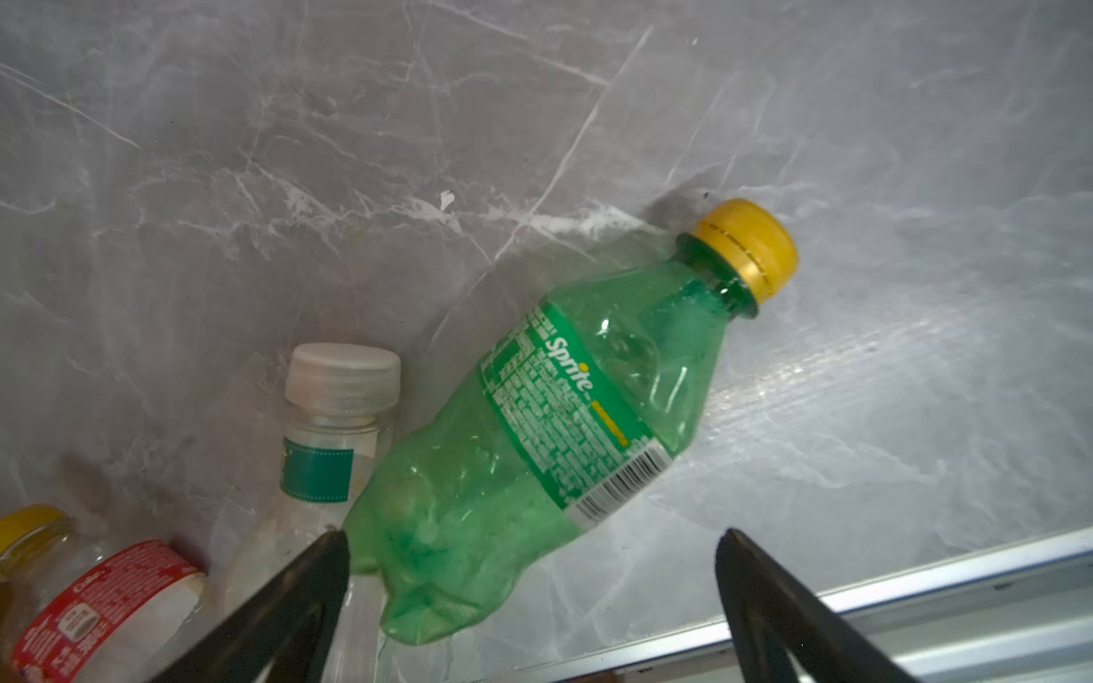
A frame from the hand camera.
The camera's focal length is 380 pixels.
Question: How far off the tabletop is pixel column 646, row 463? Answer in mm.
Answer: 51

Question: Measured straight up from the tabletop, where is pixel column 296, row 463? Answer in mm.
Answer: 43

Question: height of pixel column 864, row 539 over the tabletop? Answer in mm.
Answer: 0

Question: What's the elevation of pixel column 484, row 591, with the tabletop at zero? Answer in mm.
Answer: 59

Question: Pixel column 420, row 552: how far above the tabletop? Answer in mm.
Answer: 60

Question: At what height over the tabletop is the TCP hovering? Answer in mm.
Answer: 69

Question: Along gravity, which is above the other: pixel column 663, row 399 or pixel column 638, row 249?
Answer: pixel column 663, row 399

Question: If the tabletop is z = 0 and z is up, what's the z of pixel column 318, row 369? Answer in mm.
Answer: 37

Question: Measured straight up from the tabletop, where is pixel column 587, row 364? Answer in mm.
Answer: 48

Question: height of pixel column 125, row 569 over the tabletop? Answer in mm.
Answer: 30

